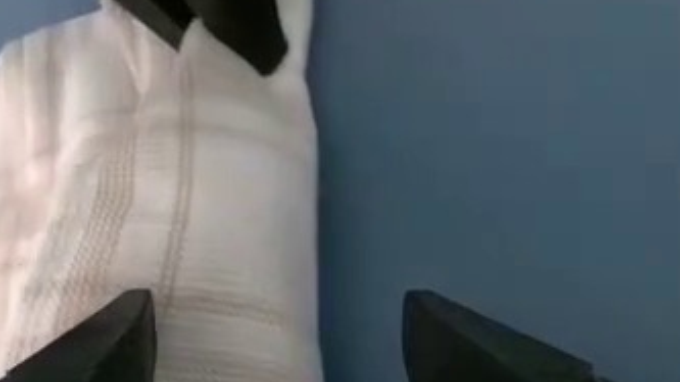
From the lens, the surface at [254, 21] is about 143 millimetres away.
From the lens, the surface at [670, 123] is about 135 millimetres away.
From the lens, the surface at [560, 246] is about 131 millimetres away.
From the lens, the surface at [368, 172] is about 157 millimetres away.
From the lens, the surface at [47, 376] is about 67 millimetres away.
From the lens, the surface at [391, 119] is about 162 millimetres away.
